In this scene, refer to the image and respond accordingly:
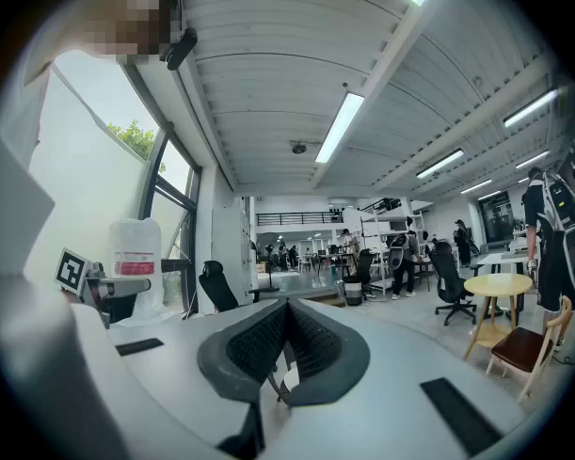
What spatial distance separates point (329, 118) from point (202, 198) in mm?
2194

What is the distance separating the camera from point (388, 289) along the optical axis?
300.6 cm

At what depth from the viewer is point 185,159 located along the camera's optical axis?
1641 millimetres

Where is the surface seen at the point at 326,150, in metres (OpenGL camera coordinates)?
(0.551, 1.131, -1.835)

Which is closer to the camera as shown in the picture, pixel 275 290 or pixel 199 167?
pixel 199 167

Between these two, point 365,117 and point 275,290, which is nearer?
point 365,117

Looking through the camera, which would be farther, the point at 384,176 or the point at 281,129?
the point at 384,176

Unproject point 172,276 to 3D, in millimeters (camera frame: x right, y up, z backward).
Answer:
(-1448, -584, -1463)

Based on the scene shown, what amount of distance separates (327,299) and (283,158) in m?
3.02

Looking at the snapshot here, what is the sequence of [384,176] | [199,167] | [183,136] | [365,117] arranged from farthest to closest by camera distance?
1. [384,176]
2. [199,167]
3. [365,117]
4. [183,136]

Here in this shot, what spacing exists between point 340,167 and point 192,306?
3714mm

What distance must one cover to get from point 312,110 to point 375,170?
2.27 meters

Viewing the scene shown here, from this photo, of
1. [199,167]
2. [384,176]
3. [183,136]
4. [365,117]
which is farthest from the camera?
[384,176]

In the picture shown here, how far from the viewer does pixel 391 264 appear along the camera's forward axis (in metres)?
2.37

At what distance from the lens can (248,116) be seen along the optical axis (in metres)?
1.55

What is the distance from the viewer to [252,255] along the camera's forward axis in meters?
2.88

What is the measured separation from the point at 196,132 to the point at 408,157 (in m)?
3.88

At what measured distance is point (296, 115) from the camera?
62.78 inches

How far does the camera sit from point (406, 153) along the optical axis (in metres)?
2.22

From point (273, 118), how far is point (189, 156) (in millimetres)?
1320

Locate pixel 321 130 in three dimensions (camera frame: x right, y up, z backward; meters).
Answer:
(0.514, 1.518, -1.864)

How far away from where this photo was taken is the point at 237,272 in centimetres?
184.8

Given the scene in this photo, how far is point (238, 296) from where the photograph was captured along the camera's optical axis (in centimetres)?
179.3
